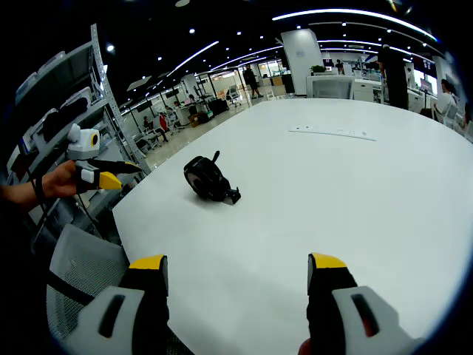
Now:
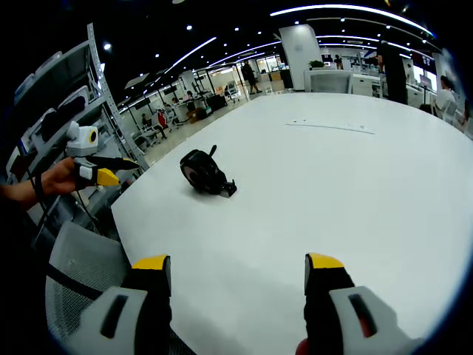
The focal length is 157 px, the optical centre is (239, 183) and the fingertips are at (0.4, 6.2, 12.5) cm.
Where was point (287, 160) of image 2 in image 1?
[290, 166]
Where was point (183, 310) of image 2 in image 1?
[182, 314]
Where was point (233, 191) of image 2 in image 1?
[237, 198]
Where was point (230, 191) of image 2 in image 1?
[234, 199]
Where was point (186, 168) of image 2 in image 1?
[190, 175]
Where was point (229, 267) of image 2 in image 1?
[231, 272]
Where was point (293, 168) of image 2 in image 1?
[295, 175]
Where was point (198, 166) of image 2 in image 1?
[201, 172]
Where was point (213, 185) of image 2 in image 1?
[217, 192]
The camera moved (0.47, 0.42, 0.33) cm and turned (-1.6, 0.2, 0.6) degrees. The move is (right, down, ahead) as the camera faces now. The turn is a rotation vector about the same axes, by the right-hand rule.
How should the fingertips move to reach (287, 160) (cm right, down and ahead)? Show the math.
In image 1: (290, 166)
Lens distortion: small
Without the rotation = (290, 166) rotated by (1.6, -0.2, -0.6) degrees = (289, 161)
Parallax in x = 289 - 287 = 2 px, too small to triangulate
Depth by eye ≈ 33.4 cm
Right of the camera ≈ 10.8 cm
Down from the camera ≈ -5.1 cm
Offset = (right, down, depth) - fingertips = (10.8, -5.1, 33.4) - (0.4, 6.2, 12.5) = (10.4, -11.3, 20.9) cm
Between the fingers? no
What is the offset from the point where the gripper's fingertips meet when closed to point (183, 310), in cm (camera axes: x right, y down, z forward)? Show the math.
In image 1: (182, 314)
Lens distortion: too large to triangulate
Depth by eye ≈ 14.8 cm
Right of the camera ≈ -7.5 cm
Down from the camera ≈ 17.2 cm
Offset = (right, down, depth) - fingertips = (-7.5, 17.2, 14.8) - (0.4, 6.2, 12.5) = (-7.9, 11.0, 2.3) cm
Between the fingers? no
